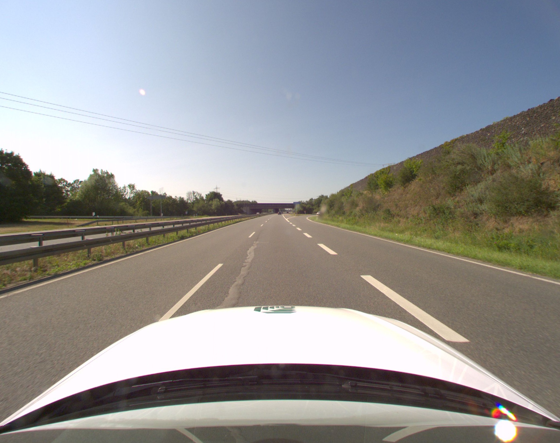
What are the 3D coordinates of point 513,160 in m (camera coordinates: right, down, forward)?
(12.05, -3.16, 13.41)

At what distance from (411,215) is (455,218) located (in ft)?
14.6

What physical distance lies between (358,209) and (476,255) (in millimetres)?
25257

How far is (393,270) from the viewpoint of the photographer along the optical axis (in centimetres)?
672

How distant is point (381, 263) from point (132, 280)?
6.65m

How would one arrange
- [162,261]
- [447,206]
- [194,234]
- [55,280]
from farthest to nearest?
[194,234] → [447,206] → [162,261] → [55,280]

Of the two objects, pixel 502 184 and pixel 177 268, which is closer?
pixel 177 268

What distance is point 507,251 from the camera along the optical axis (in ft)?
33.0

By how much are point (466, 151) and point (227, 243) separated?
16.0m

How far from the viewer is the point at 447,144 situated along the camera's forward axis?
71.9ft

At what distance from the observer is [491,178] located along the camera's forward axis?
14.6 meters

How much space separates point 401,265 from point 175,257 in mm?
7125

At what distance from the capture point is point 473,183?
52.2 feet

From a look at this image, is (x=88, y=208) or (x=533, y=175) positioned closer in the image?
(x=533, y=175)

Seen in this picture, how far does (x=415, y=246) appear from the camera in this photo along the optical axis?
1179 centimetres

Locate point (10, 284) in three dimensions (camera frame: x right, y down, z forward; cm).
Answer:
(-616, 141, 557)

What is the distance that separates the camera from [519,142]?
15547 mm

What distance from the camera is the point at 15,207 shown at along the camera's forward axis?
33942 millimetres

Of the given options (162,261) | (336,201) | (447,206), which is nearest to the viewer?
(162,261)

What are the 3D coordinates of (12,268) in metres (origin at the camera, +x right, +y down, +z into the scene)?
(-7.04, 1.21, 6.42)

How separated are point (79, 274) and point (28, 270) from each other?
1.63 meters

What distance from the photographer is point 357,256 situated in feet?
28.5

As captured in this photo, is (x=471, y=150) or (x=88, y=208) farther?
(x=88, y=208)
